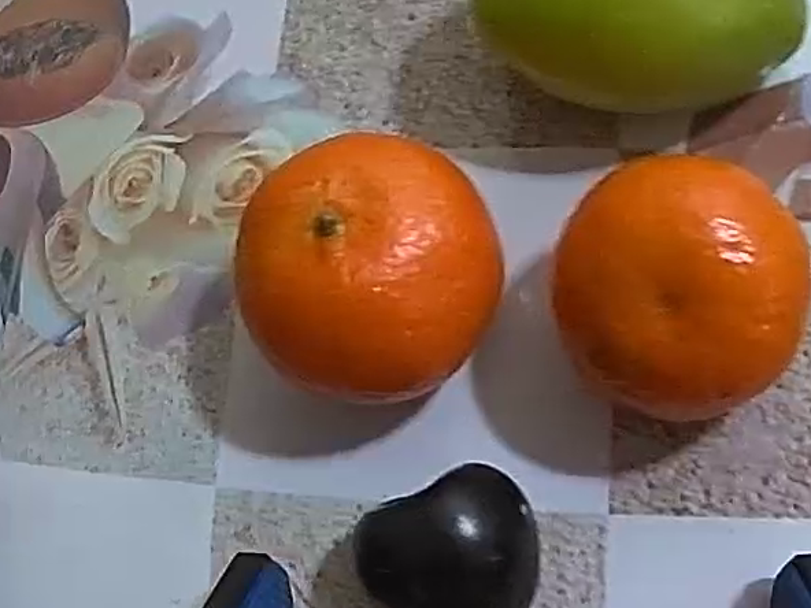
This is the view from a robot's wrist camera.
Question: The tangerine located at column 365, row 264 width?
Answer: around 0.038 metres

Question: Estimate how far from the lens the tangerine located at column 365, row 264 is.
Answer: around 0.107 metres

